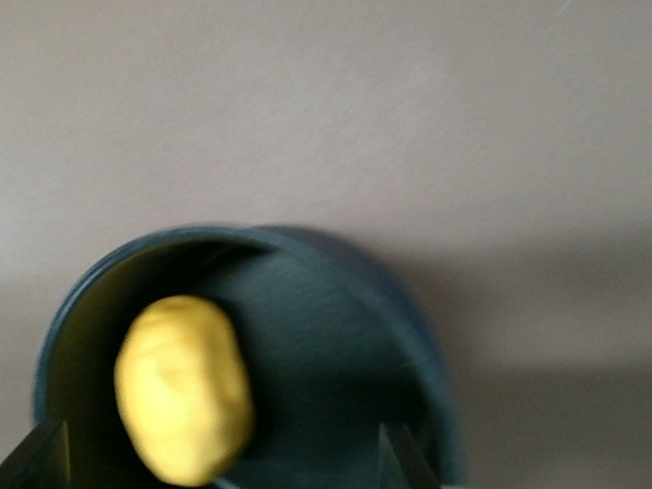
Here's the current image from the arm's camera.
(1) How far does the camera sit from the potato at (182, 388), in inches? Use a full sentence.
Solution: From the viewpoint of this photo, the potato at (182, 388) is 9.6 inches away.
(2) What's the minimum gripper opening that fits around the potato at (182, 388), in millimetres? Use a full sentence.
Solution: From the image, the width of the potato at (182, 388) is estimated at 63 millimetres.
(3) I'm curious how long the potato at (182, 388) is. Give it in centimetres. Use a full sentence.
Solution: The physical length of the potato at (182, 388) comes to roughly 8.9 centimetres.
